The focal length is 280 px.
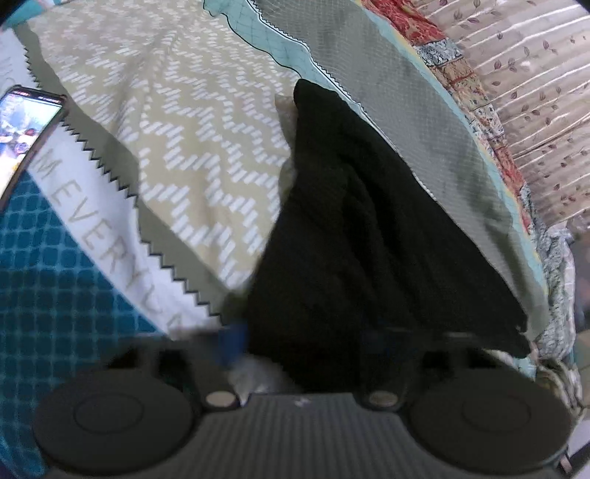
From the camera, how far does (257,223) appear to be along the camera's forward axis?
166mm

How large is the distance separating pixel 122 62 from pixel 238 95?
10.8 cm

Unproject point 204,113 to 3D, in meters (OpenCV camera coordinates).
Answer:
(-0.071, -0.102, 0.172)

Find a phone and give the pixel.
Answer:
(25,129)

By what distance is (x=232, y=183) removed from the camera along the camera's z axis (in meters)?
0.17

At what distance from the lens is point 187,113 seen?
16.3 centimetres

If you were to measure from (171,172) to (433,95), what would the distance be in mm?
533

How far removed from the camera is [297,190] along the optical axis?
192 millimetres

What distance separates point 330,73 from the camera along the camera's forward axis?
1.114 feet

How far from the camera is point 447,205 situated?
43.0cm

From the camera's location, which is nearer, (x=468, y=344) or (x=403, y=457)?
(x=403, y=457)

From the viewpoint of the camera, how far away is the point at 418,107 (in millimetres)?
444

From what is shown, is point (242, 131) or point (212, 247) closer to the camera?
point (212, 247)

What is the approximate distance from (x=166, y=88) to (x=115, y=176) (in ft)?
0.31

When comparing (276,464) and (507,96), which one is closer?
(276,464)

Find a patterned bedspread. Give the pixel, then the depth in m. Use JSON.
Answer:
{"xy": [176, 140], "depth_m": 0.151}

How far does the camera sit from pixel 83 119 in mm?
113

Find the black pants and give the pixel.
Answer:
[361, 228]

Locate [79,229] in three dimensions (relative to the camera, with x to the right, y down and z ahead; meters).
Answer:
(-0.106, -0.011, 0.099)

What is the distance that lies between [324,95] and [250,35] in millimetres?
165
